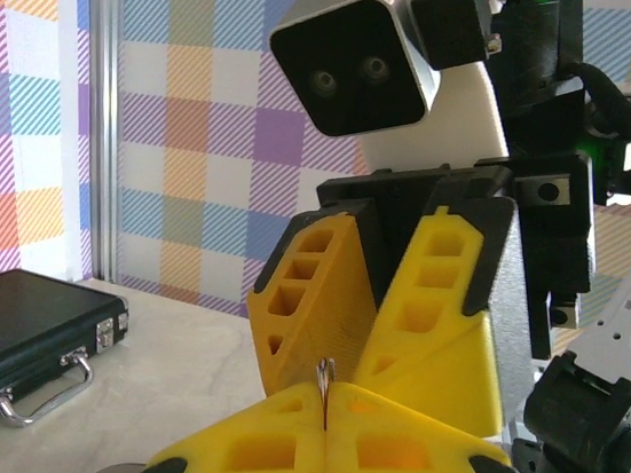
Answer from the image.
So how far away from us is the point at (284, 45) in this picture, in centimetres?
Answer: About 13.7 centimetres.
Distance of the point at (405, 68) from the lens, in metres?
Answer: About 0.129 metres.
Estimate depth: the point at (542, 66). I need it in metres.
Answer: About 0.188 metres.
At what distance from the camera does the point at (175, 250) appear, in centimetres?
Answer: About 85.5 centimetres.
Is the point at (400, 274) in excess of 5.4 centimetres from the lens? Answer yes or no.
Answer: Yes.
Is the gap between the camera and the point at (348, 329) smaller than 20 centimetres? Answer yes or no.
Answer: Yes.
